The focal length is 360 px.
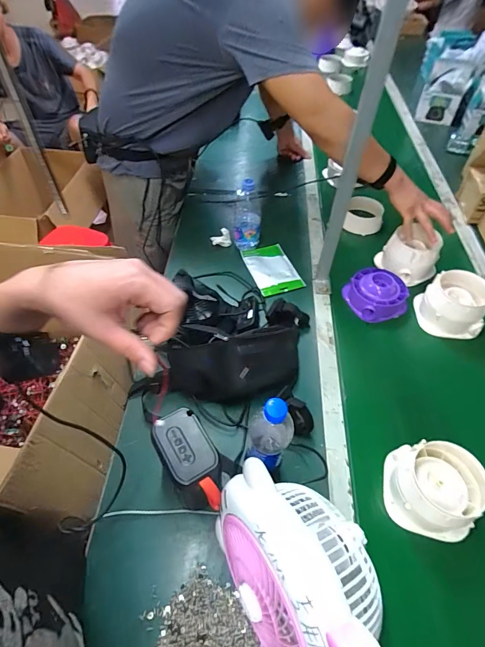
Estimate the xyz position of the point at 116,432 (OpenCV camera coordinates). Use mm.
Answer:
(-246, 215, 681)

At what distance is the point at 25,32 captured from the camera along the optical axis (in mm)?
1672

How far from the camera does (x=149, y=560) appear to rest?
54.3cm

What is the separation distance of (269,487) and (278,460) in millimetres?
165

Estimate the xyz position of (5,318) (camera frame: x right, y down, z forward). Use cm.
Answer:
(-20.8, -0.4, 30.6)

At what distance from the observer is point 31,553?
435 millimetres

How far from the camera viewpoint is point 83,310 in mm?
271

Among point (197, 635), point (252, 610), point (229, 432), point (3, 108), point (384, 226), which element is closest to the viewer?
point (252, 610)

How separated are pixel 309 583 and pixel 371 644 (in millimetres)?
64

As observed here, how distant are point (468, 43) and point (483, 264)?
108.2 cm

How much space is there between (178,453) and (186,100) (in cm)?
83.8

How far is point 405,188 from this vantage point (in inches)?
33.11

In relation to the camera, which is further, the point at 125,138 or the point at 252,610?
the point at 125,138

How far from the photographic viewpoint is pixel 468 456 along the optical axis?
0.60 metres

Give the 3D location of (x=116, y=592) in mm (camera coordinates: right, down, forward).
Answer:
(-188, 401, 513)

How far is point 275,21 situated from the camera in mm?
749

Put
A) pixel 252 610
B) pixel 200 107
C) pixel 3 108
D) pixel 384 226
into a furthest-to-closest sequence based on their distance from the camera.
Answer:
pixel 3 108
pixel 384 226
pixel 200 107
pixel 252 610

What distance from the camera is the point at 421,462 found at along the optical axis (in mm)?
613

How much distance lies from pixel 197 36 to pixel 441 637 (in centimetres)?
138.8

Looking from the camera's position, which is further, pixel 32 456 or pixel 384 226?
pixel 384 226

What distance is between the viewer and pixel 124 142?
971 mm

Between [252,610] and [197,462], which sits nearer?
[252,610]

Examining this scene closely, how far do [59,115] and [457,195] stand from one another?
6.410 feet
